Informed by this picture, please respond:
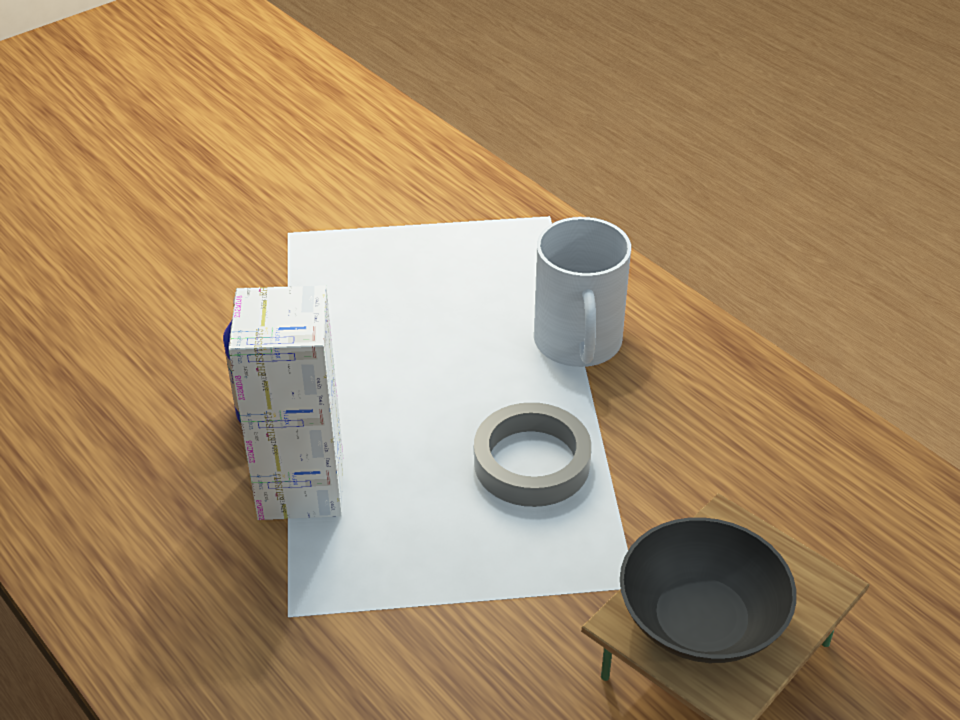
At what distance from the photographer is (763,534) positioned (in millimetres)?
1047

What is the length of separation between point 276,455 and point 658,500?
1.071 feet

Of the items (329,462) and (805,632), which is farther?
(329,462)

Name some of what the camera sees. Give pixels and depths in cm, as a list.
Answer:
- box (288,400): 105.4 cm
- mug (581,301): 123.1 cm

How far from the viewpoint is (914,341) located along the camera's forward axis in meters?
2.289

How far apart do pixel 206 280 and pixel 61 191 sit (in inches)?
9.32

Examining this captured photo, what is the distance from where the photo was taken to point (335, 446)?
1.105 m

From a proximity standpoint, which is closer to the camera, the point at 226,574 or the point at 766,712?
the point at 766,712

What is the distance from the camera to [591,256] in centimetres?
129.9

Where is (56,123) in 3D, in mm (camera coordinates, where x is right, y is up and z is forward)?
(-494, 276, 1590)

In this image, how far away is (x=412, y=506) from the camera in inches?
45.64

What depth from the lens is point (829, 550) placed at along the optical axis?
1.125 meters

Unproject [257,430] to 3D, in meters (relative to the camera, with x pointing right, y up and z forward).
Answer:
(-0.175, -0.056, 1.075)

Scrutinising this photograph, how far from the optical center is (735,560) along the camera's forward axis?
100.7 centimetres

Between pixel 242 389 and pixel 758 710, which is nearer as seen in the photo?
pixel 758 710

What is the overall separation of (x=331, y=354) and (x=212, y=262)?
354mm

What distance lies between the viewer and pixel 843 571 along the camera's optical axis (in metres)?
1.021

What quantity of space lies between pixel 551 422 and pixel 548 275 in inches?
5.25
